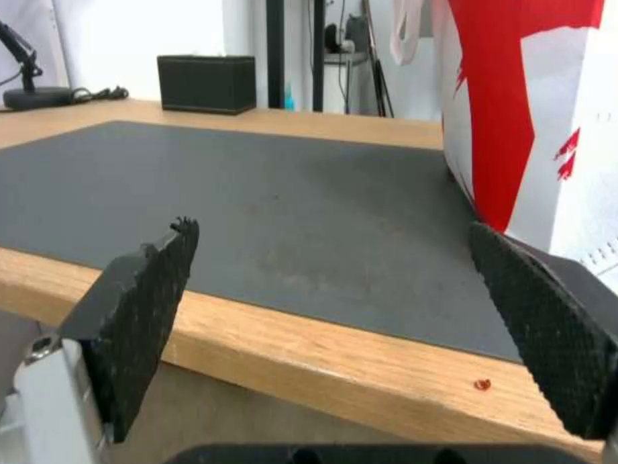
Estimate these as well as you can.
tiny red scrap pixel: [482, 384]
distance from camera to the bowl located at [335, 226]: bowl not visible
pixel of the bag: [501, 123]
